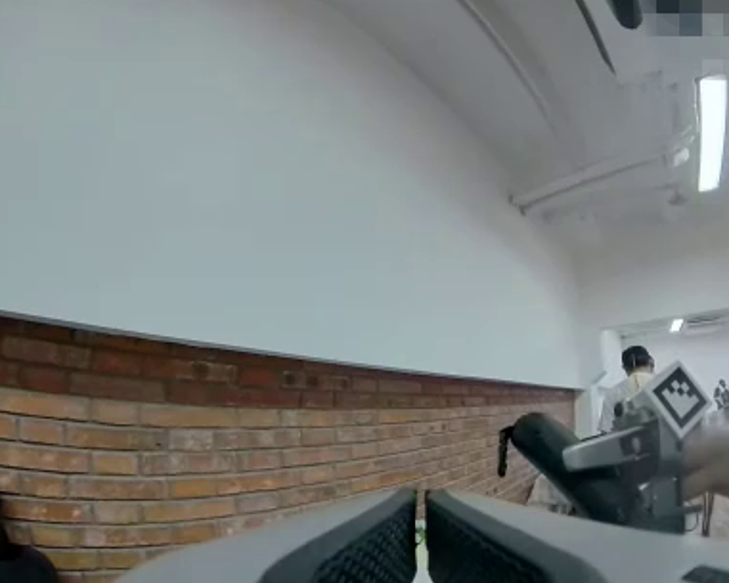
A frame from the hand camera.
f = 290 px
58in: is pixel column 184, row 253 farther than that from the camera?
no

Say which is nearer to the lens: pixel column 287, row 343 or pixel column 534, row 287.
pixel column 287, row 343

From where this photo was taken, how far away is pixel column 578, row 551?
~1.5in

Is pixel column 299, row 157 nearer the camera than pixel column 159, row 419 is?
no

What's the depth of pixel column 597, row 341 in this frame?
~100.9in

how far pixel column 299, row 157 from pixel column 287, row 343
~22.4in

